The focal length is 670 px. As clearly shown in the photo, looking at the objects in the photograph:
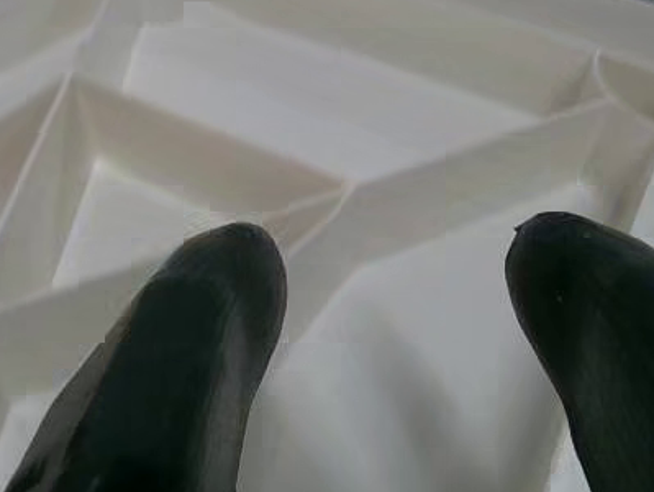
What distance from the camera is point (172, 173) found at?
0.683 ft

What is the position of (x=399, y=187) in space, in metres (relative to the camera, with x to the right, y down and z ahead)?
(0.020, -0.017, 0.187)

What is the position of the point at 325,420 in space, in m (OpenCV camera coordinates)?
(0.000, 0.040, 0.157)

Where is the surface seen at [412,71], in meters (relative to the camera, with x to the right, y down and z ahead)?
(0.035, -0.071, 0.265)

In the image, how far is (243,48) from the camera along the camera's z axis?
276mm

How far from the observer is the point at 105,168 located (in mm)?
219

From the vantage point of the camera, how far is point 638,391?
0.07 m

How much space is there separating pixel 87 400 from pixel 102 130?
16.6 centimetres

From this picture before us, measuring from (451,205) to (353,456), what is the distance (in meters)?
0.08

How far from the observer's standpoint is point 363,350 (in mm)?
171

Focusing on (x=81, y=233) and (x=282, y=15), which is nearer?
(x=81, y=233)

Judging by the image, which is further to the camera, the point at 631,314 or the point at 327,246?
the point at 327,246

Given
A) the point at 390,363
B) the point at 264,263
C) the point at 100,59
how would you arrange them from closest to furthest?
the point at 264,263 < the point at 390,363 < the point at 100,59

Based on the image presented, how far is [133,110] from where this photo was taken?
8.06 inches

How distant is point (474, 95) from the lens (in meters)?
0.26

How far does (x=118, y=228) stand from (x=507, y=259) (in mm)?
133

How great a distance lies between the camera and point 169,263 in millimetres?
85

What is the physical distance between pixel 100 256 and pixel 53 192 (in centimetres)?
2.4

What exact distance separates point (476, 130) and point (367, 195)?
8.2 centimetres

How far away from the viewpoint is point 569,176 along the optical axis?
0.22m

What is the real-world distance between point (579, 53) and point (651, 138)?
48 mm

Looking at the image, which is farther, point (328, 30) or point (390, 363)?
point (328, 30)

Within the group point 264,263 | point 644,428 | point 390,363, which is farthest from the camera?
point 390,363
